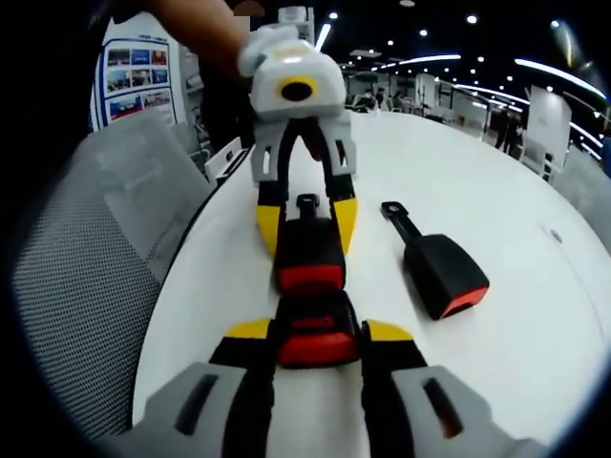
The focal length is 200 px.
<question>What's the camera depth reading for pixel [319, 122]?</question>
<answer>About 162mm.</answer>
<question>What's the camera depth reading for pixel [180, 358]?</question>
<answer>About 103mm.</answer>
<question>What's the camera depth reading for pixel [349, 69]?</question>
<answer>About 4731mm.</answer>
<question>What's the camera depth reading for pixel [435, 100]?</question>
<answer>About 4251mm.</answer>
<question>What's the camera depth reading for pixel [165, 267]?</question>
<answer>About 191mm.</answer>
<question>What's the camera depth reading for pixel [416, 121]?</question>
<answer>About 979mm.</answer>
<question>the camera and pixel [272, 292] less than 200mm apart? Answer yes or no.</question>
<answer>Yes.</answer>
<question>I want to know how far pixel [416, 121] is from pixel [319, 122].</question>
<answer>About 1191mm.</answer>
